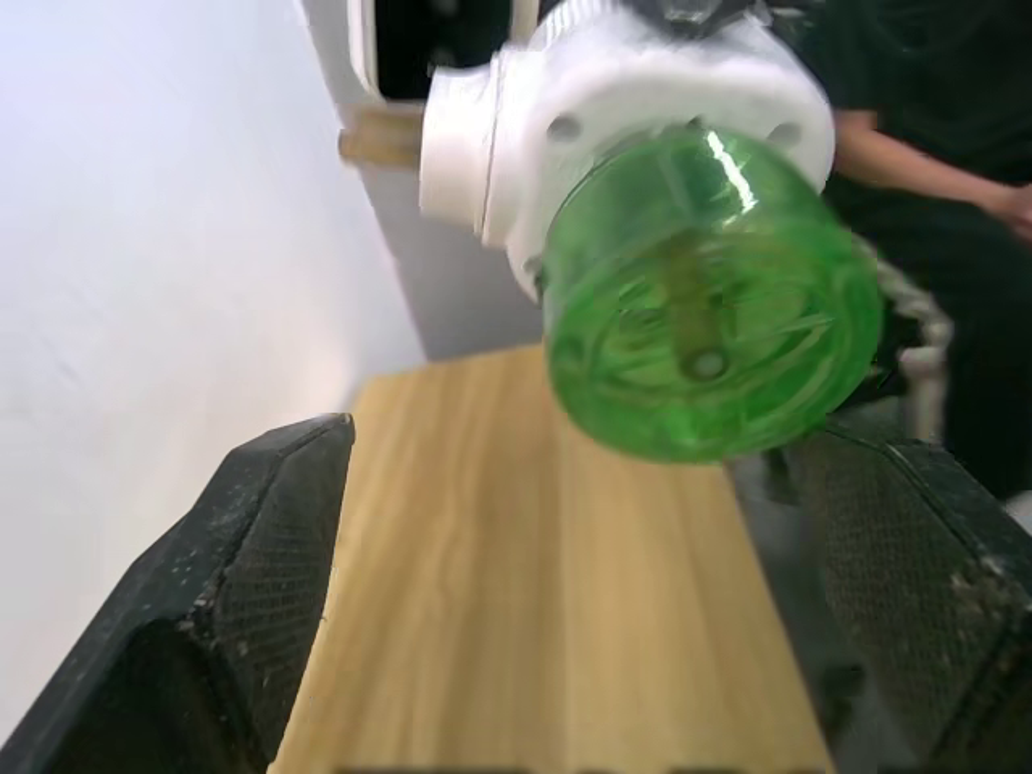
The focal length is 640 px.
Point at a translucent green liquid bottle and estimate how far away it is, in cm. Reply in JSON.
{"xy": [715, 302], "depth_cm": 8.1}
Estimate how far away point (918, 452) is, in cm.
7.6
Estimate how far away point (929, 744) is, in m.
0.067
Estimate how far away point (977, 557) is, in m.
0.062
